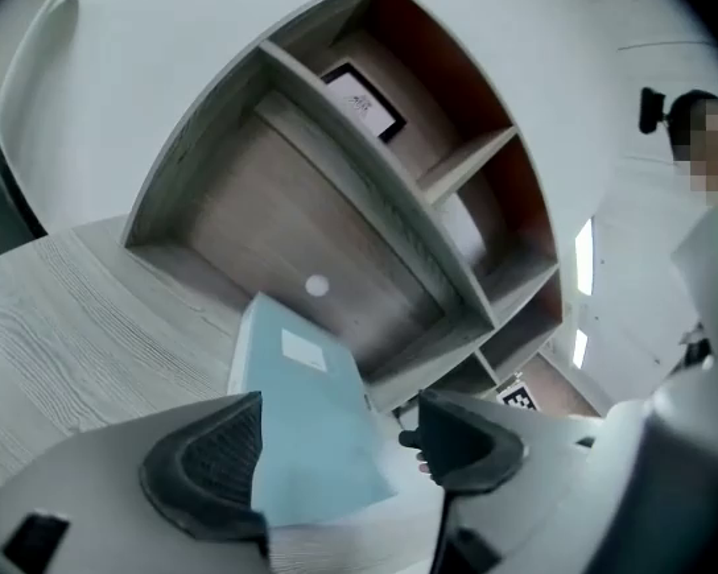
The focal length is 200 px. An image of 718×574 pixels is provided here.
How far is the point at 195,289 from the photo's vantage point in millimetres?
270

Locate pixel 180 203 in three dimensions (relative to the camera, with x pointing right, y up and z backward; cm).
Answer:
(-32.0, 15.6, -26.8)

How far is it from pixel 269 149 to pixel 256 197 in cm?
8.7

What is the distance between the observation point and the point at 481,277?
0.488 meters

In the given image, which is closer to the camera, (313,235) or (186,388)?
(186,388)

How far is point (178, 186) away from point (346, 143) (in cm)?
27.7

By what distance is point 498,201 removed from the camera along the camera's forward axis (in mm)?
400

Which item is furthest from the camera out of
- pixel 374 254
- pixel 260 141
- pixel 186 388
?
pixel 374 254

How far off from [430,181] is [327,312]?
0.331 meters

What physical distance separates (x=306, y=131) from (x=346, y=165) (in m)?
0.088

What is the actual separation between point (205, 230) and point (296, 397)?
0.353m

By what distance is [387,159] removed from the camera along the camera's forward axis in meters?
0.218

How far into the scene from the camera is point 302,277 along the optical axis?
1.318 ft

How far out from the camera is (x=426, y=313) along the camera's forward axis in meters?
0.486

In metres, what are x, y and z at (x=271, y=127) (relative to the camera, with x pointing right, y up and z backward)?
(-0.143, 0.274, -0.269)

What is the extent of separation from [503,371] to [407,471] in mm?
405

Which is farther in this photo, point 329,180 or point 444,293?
point 444,293

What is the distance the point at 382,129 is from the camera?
0.302 meters

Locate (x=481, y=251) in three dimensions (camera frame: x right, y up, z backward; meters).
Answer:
(0.301, 0.089, -0.452)

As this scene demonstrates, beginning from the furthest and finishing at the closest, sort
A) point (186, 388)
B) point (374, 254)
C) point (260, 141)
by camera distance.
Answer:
point (374, 254), point (260, 141), point (186, 388)

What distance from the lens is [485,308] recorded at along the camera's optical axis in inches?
13.56

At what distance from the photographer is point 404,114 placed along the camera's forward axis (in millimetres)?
300

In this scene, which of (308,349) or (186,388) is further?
(308,349)
